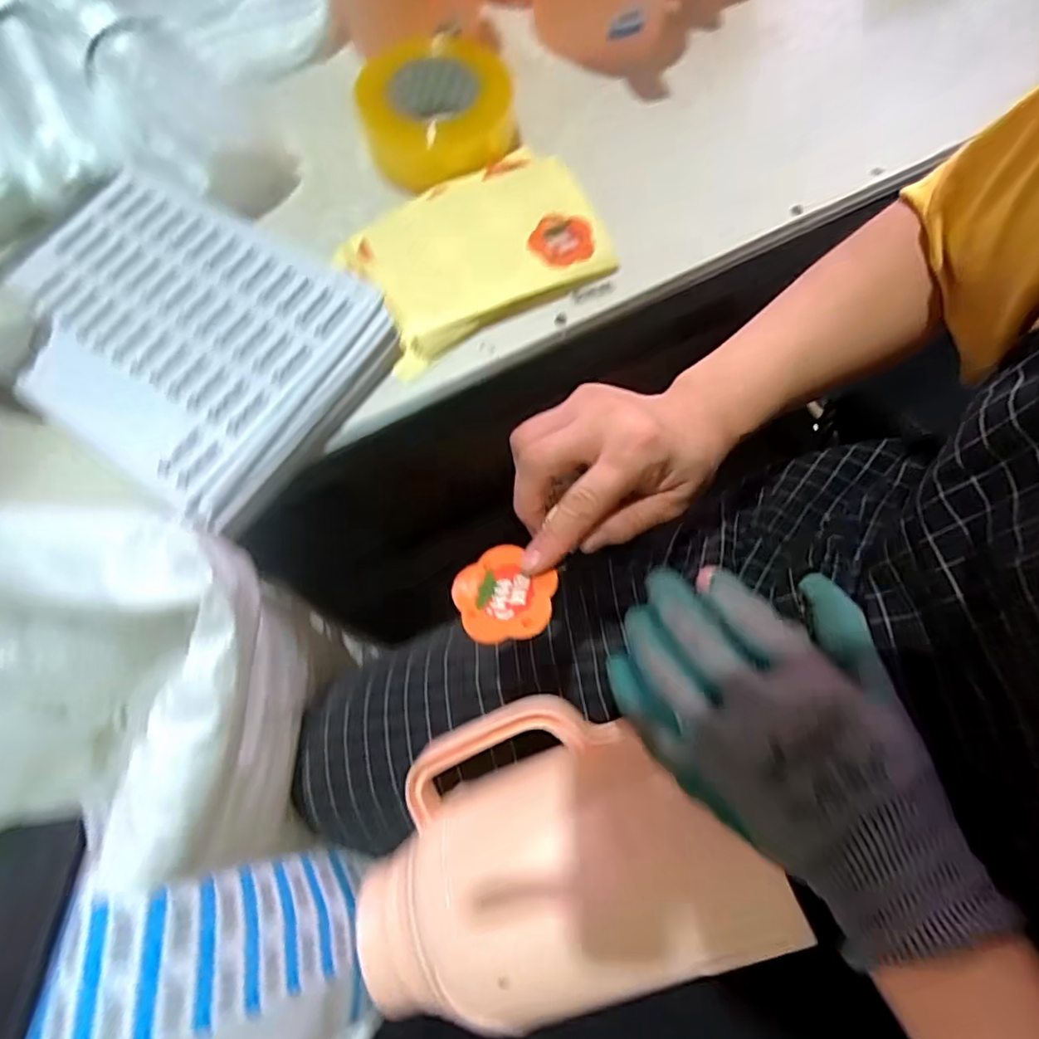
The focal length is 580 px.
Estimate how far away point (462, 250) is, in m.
0.485
